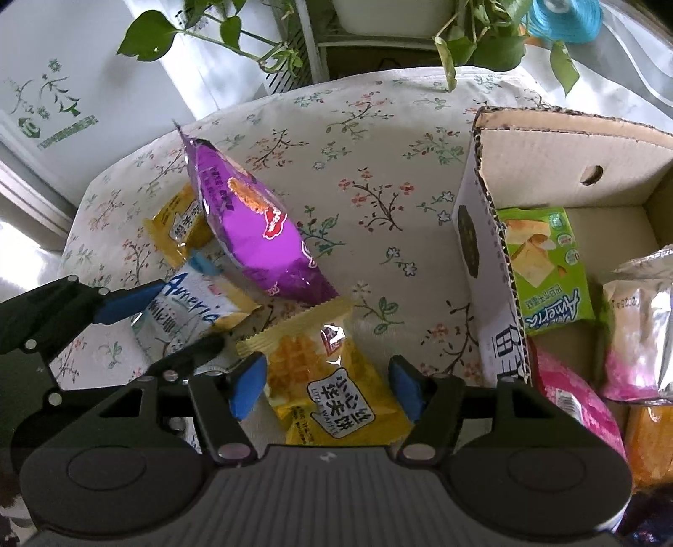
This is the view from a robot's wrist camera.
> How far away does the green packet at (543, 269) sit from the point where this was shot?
0.139 m
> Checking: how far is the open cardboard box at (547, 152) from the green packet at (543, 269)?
0.063 m
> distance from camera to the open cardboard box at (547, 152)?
0.120 m
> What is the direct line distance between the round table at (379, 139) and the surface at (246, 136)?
0.125 m
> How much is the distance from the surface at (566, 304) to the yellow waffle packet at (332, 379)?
0.126 m
